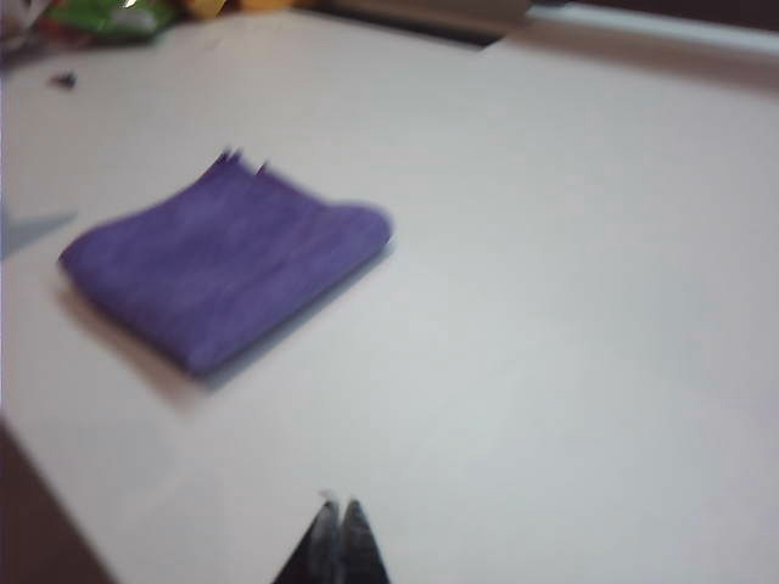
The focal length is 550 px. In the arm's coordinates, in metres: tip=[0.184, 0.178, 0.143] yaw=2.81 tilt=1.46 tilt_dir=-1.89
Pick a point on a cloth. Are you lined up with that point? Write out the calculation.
Cloth: pixel (225, 260)
Spot straight below the gripper: below the picture
Offset right in the picture ≈ -0.107 m
Offset up in the picture ≈ 0.225 m
Picture right, in the arm's axes = (cos(yaw), sin(yaw)) = (cos(2.81), sin(2.81)) = (-0.946, 0.326)
Picture up, in the arm's axes = (-sin(yaw), cos(yaw)) = (-0.326, -0.946)
Move = offset right × picture right + offset up × picture up = -0.107 × (-0.946, 0.326) + 0.225 × (-0.326, -0.946) = (0.028, -0.248) m
Target = tip + move = (0.184, 0.178) + (0.028, -0.248) = (0.212, -0.070) m
Distance to move = √(0.028² + (-0.248)²) = 0.250 m
Lined up (within 0.02 m)? 0.250 ≥ 0.02, so no
